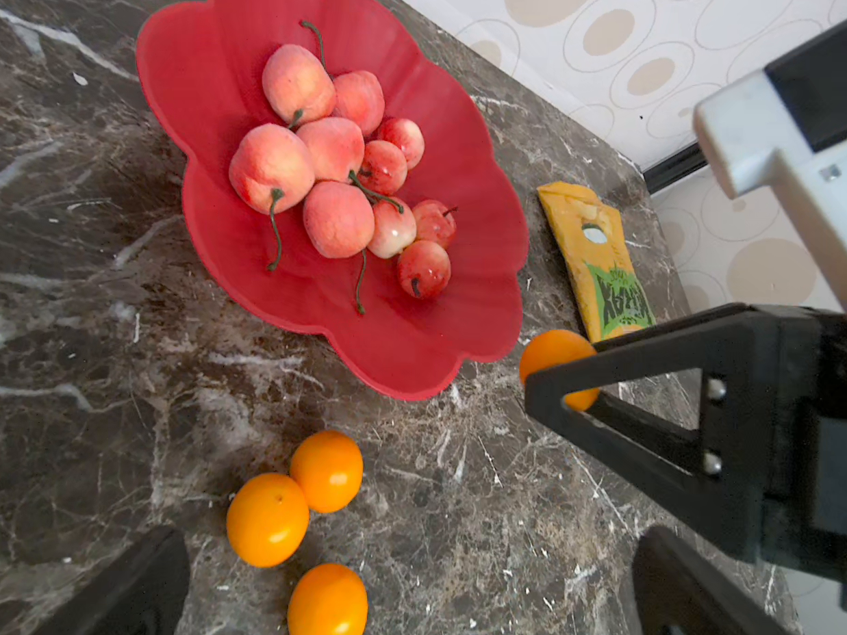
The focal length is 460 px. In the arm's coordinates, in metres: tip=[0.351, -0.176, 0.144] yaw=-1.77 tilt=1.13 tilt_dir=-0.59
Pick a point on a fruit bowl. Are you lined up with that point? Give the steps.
Fruit bowl: at (207, 44)
Where the gripper would land, going straight down: (199, 564)
Offset right in the image: about -0.058 m
Offset up in the image: about 0.210 m
Image right, in the arm's axes = (cos(yaw), sin(yaw)) = (cos(-1.77), sin(-1.77)) = (-0.198, -0.980)
Image up, in the arm's axes = (-sin(yaw), cos(yaw)) = (0.980, -0.198)
Move = offset right * image right + offset up * image up = -0.058 * (-0.198, -0.980) + 0.210 * (0.980, -0.198) = (0.217, 0.015) m
Goal = tip + move = (0.351, -0.176) + (0.217, 0.015) = (0.568, -0.161) m
Length of the move = sqrt(0.217^2 + 0.015^2) = 0.218 m
Lined up (within 0.02 m)? 0.218 >= 0.02, so no
